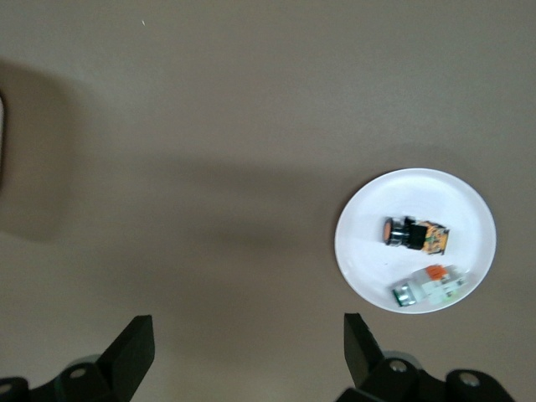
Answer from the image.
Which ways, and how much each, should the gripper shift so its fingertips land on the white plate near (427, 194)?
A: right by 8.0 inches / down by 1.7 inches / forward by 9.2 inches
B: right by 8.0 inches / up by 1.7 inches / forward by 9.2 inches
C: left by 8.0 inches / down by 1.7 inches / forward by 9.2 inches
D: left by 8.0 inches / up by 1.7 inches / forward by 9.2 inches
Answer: B: right by 8.0 inches / up by 1.7 inches / forward by 9.2 inches
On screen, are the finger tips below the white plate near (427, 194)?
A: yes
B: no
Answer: A: yes
